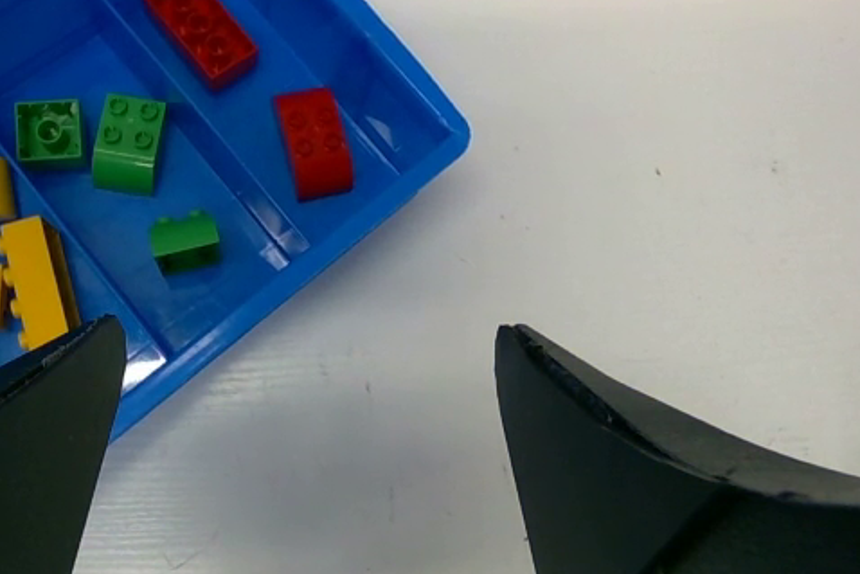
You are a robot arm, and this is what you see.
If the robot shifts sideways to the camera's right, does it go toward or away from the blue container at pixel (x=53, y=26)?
away from

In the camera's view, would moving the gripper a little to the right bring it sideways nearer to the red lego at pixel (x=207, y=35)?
no

